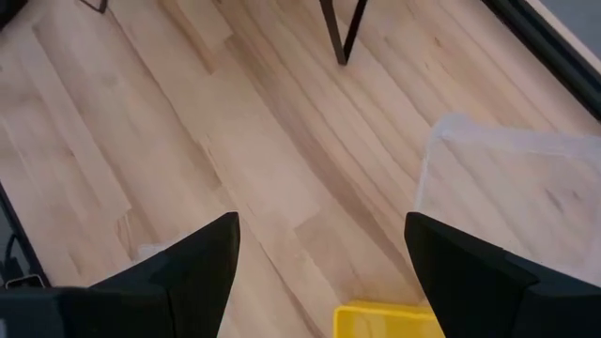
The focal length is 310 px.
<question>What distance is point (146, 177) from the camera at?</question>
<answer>17.5in</answer>
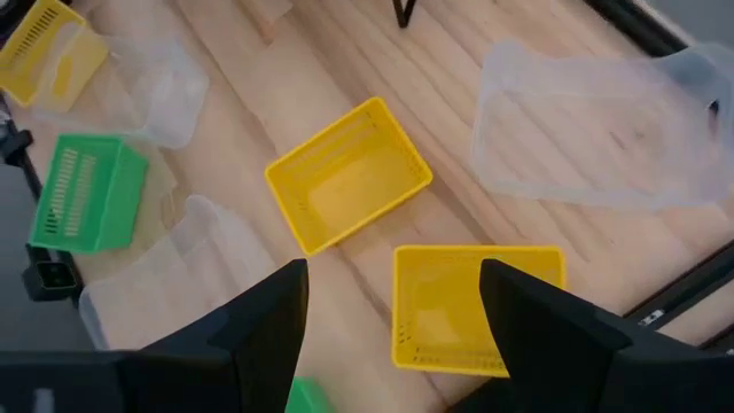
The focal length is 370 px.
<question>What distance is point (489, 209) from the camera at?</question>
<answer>15.8in</answer>
